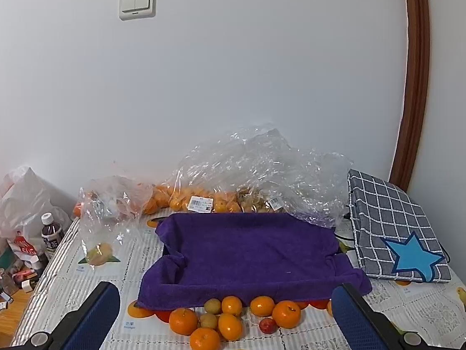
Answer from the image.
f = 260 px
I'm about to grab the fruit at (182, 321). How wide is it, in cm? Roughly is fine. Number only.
4
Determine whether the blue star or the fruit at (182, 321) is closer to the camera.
fruit
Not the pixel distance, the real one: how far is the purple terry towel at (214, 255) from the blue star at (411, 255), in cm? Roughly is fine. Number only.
42
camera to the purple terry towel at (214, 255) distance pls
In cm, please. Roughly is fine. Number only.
48
